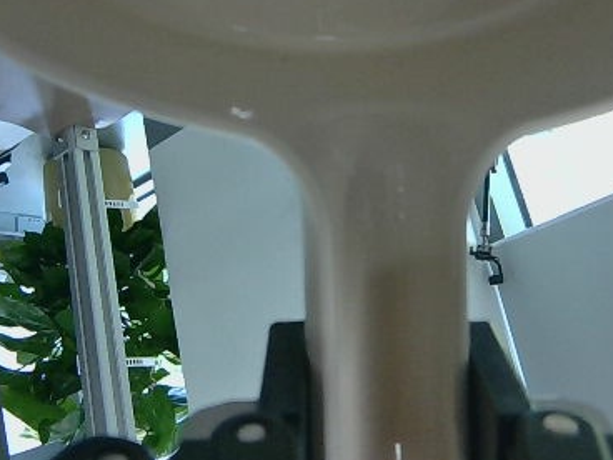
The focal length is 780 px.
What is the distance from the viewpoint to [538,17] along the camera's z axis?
176 mm

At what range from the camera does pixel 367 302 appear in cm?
13.5

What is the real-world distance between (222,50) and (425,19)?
0.05 m

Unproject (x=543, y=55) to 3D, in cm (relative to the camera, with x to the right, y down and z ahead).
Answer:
(5.0, -3.7, 16.1)

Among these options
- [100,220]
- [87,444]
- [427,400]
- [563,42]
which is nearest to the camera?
[87,444]

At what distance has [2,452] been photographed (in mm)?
899

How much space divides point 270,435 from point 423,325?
0.131 ft

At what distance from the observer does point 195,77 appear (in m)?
0.15

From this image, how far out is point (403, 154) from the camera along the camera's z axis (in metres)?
0.14

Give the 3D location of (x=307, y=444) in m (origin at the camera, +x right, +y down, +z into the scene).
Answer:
(0.000, 0.034, 0.129)

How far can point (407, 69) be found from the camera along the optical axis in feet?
0.54

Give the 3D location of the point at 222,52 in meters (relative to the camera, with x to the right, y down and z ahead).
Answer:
(-0.019, -0.040, 0.172)

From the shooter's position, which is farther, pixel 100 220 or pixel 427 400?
pixel 100 220

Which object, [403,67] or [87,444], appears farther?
[403,67]

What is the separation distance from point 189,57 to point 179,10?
22 mm

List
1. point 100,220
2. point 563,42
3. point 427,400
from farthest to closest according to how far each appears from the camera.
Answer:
point 100,220
point 563,42
point 427,400

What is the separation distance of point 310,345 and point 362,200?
0.03 meters

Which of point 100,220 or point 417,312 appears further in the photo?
point 100,220

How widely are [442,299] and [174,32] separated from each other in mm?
89

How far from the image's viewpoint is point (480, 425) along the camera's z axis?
12.8 cm

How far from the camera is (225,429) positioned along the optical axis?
106mm

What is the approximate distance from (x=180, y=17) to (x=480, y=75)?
0.07 meters

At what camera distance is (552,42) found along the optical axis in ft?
0.54
